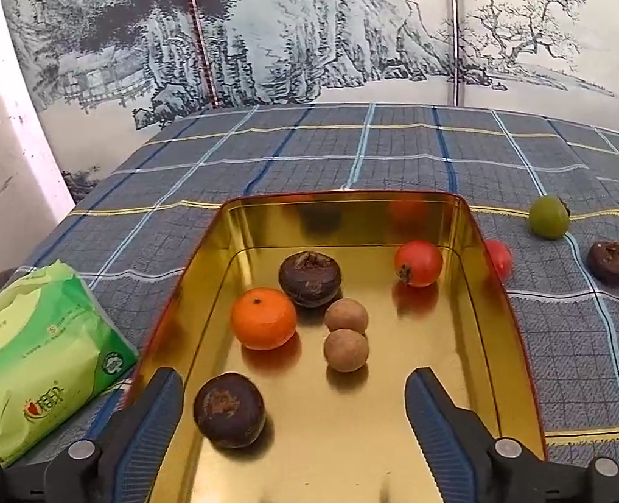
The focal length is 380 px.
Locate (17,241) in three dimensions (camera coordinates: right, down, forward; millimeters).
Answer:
(-777, -41, 779)

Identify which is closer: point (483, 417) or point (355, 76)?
point (483, 417)

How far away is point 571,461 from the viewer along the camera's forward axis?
137 mm

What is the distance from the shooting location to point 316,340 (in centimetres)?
22.6

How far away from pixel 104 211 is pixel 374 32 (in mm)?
566

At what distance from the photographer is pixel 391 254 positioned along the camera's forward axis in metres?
0.280

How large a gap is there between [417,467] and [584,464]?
97 millimetres

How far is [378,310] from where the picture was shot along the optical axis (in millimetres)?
240

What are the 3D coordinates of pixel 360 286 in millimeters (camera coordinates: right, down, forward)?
(36, 24, 258)

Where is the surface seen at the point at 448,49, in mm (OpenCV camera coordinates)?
(273, -398, 624)

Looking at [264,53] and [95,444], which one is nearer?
[95,444]

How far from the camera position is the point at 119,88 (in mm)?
703

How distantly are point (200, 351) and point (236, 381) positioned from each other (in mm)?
55

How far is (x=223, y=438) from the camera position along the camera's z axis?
0.161 meters

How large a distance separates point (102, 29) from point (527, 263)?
0.854 m

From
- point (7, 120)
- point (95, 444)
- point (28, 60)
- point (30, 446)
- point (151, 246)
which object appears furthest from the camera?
point (7, 120)

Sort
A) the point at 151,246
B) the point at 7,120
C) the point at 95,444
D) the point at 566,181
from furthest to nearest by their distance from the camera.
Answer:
the point at 7,120 → the point at 566,181 → the point at 151,246 → the point at 95,444

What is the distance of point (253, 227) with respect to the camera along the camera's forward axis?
28.7cm

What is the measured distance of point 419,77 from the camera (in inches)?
26.18

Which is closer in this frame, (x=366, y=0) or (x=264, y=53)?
(x=366, y=0)

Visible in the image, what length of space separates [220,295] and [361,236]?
0.375 feet

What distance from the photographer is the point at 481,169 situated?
0.373 m
